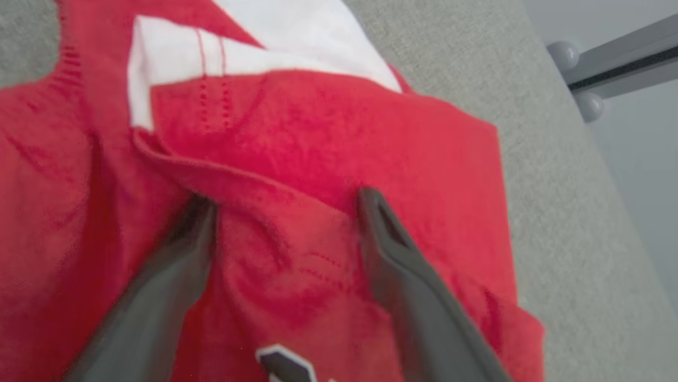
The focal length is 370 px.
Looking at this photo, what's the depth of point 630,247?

25.4 centimetres

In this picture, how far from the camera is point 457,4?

19.0 centimetres

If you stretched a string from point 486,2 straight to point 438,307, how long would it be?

19.6 centimetres

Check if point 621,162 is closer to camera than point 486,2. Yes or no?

no

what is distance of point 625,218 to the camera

26.1 centimetres

